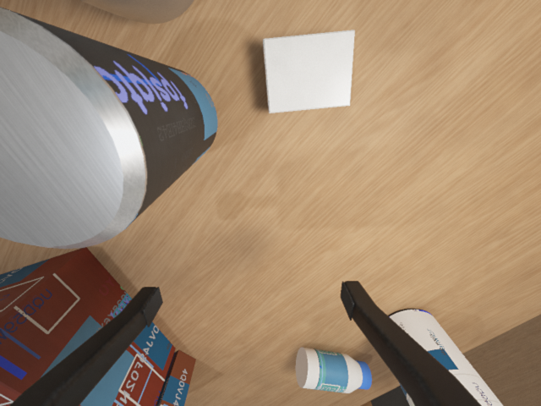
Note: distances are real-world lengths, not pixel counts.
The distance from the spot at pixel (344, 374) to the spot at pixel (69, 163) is 341 millimeters.
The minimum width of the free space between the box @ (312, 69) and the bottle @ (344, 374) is 286 millimeters.
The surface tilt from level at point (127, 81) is 90 degrees.
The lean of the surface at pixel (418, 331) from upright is 0 degrees.
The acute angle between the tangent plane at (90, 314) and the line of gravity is 0 degrees.
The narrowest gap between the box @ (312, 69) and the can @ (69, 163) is 39 millimeters.
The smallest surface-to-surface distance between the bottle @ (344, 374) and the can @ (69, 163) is 270 millimeters.
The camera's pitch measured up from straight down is 26 degrees.
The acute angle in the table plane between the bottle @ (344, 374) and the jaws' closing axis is 17 degrees.
